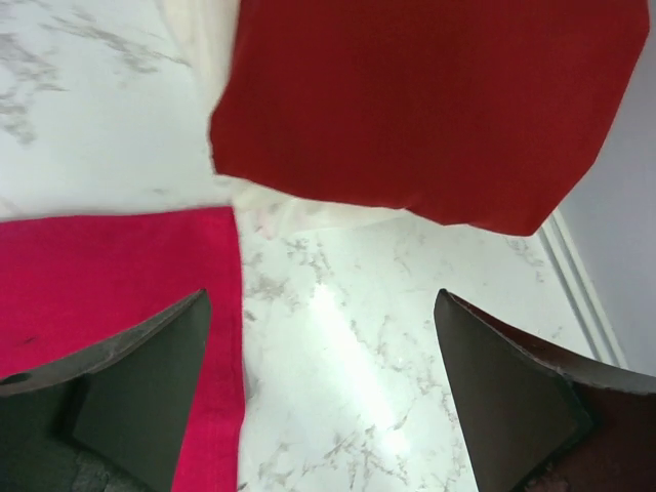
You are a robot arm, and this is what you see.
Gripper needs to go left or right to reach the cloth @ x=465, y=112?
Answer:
right
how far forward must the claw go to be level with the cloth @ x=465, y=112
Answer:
5 in
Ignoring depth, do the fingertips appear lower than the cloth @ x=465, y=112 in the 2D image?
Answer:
yes
